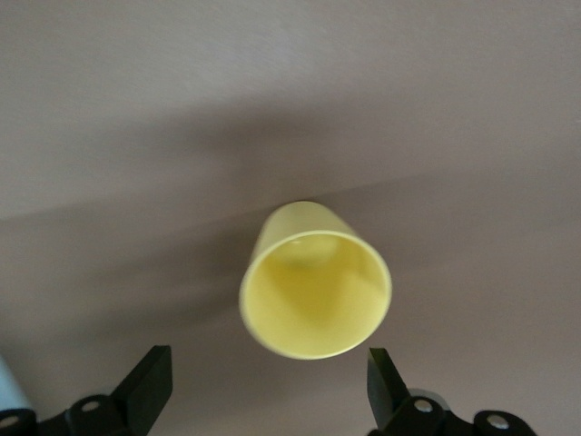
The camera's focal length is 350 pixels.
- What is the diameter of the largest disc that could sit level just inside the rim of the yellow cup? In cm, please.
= 7.2
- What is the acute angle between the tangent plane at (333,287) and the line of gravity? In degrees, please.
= 6
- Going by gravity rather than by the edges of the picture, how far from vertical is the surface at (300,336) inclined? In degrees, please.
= 11
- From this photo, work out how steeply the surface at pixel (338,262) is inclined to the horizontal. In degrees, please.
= 78
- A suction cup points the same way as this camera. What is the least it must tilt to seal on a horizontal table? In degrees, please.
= 20
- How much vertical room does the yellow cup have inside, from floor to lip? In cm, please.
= 7.9
